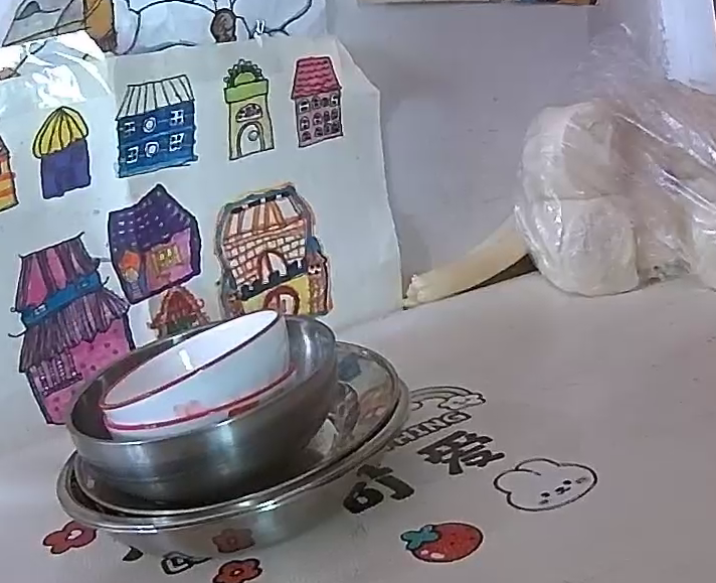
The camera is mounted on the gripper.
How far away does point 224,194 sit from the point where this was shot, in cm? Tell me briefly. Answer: Roughly 50.2 centimeters from the viewpoint.
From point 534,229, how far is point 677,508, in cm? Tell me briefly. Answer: Roughly 32.3 centimeters.
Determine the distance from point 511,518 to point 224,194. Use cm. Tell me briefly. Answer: About 31.5 centimeters apart.
